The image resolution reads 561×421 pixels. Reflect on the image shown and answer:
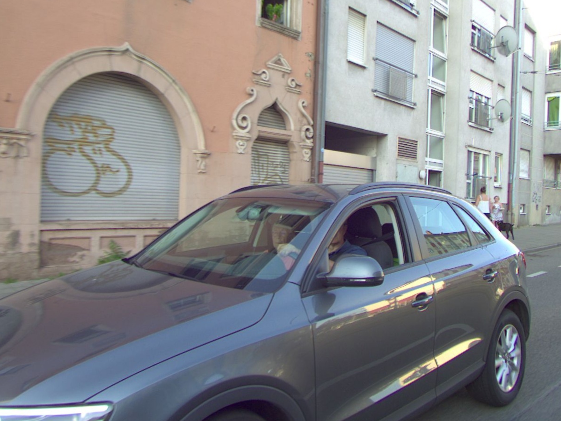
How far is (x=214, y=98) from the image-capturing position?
904 cm

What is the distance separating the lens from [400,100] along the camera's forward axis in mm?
13715

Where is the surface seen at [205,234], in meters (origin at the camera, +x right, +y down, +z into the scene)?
(-0.55, 0.17, 3.33)

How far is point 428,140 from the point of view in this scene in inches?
635

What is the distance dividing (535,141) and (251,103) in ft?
59.0

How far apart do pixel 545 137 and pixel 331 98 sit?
17.0m

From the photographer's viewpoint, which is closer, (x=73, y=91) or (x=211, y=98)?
(x=73, y=91)

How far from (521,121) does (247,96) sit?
16137mm

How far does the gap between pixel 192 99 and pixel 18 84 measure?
3012mm

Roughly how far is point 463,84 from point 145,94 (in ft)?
40.9

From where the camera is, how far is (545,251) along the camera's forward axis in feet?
43.0

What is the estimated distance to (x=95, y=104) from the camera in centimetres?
766

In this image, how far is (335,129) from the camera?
14717 millimetres

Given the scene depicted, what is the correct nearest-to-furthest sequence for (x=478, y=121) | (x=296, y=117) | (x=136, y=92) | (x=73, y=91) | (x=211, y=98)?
(x=73, y=91), (x=136, y=92), (x=211, y=98), (x=296, y=117), (x=478, y=121)

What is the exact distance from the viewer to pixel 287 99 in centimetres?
1036

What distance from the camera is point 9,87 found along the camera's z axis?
6515 millimetres

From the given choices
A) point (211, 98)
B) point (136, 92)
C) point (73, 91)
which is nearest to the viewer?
point (73, 91)

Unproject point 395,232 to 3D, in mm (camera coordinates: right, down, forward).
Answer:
(745, 133, 3095)

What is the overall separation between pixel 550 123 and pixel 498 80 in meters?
6.47

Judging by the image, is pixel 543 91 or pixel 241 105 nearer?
pixel 241 105

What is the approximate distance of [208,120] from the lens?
898 cm

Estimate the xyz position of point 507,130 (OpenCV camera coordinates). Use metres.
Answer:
(9.40, -3.23, 19.93)

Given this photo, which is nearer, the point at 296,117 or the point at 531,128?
the point at 296,117
